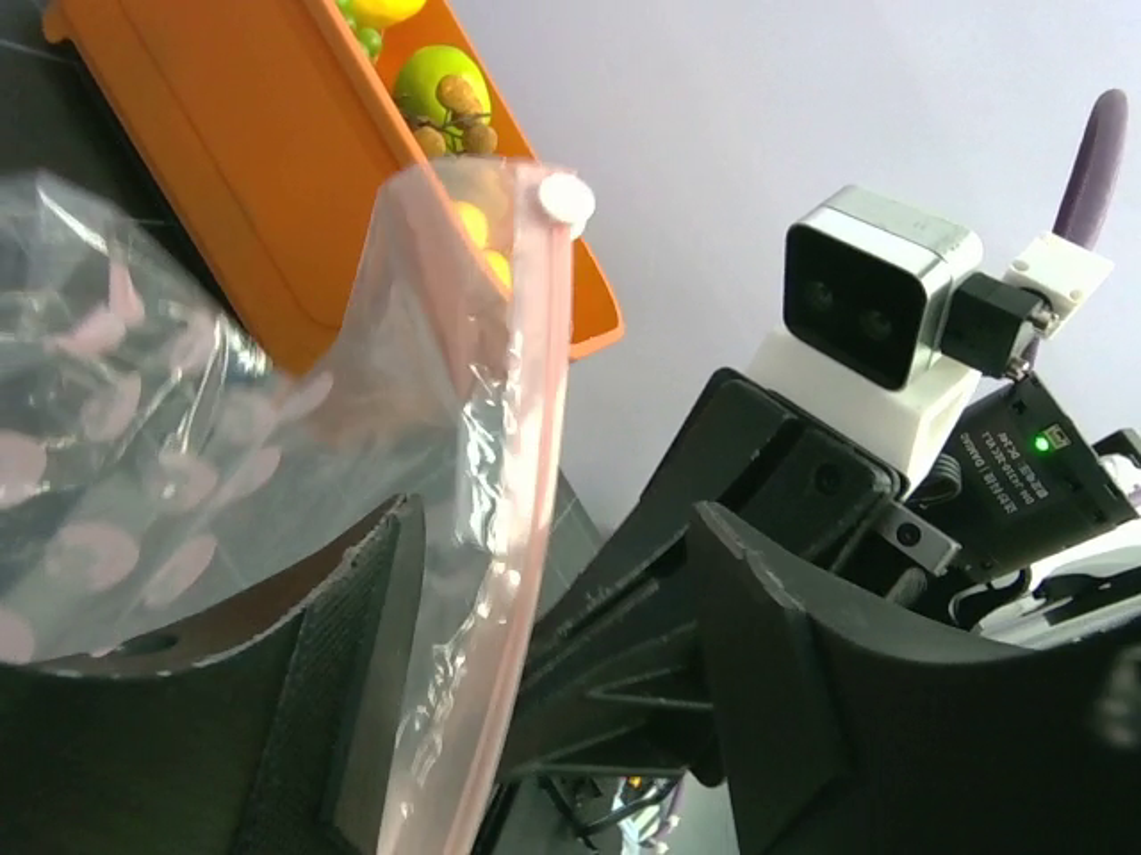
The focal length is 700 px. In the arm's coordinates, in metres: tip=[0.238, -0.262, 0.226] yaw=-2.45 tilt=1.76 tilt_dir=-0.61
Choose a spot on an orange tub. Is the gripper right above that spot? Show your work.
Orange tub: pixel (232, 143)
Where the gripper would land: (526, 533)
Gap right in the picture ~ -0.126 m
Gap up in the picture ~ 0.279 m
Picture right, in the arm's axes = (cos(yaw), sin(yaw)) = (cos(-2.45), sin(-2.45)) = (-0.770, -0.638)
Picture up, in the arm's axes = (-sin(yaw), cos(yaw)) = (0.638, -0.770)
Move = gap right * picture right + gap up * picture up = -0.126 * (-0.770, -0.638) + 0.279 * (0.638, -0.770) = (0.275, -0.134) m
Target = tip + move = (0.238, -0.262) + (0.275, -0.134) = (0.513, -0.396) m
Length of the move = sqrt(0.275**2 + (-0.134)**2) = 0.306 m
Lined up (within 0.02 m)? 0.306 >= 0.02, so no
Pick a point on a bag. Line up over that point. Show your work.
Bag: pixel (161, 465)
Where the gripper would land: (526, 533)
Gap right in the picture ~ -0.036 m
Gap up in the picture ~ 0.149 m
Picture right, in the arm's axes = (cos(yaw), sin(yaw)) = (cos(-2.45), sin(-2.45)) = (-0.770, -0.638)
Picture up, in the arm's axes = (-sin(yaw), cos(yaw)) = (0.638, -0.770)
Move = gap right * picture right + gap up * picture up = -0.036 * (-0.770, -0.638) + 0.149 * (0.638, -0.770) = (0.123, -0.092) m
Target = tip + move = (0.238, -0.262) + (0.123, -0.092) = (0.361, -0.354) m
Length of the move = sqrt(0.123**2 + (-0.092)**2) = 0.154 m
Lined up before the move (within 0.02 m)? 0.154 >= 0.02, so no
